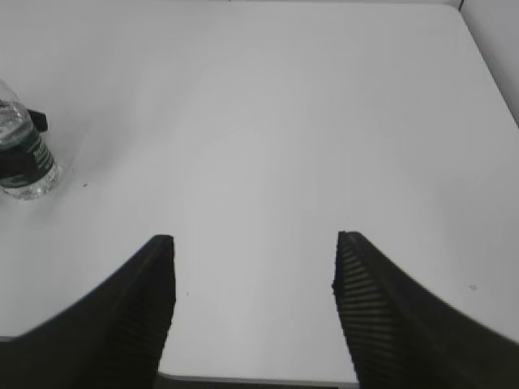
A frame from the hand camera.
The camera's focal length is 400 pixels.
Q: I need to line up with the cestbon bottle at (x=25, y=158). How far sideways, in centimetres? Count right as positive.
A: -21.8
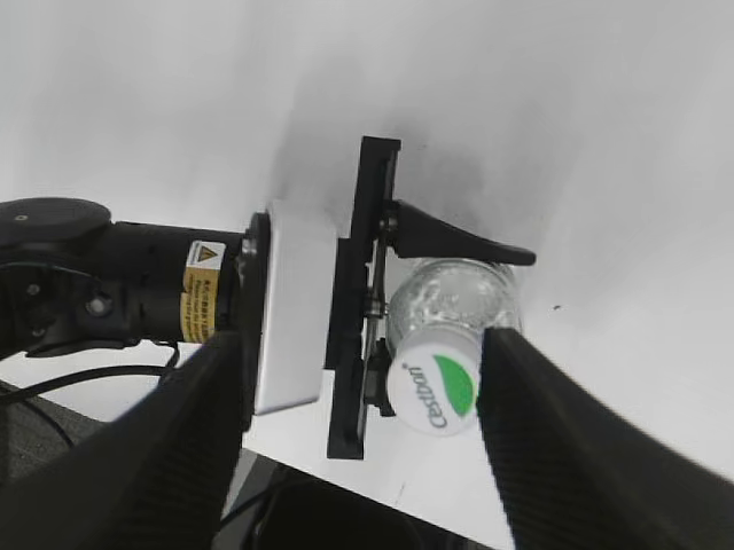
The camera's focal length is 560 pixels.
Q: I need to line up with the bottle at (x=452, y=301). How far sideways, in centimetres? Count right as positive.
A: +3.9
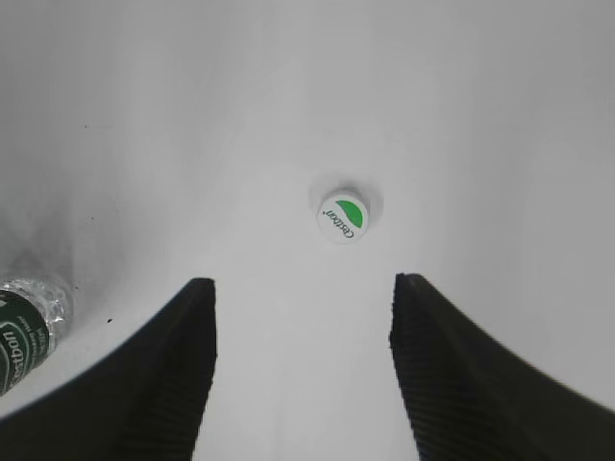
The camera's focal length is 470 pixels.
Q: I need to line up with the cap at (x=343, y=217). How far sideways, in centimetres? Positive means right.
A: +2.6
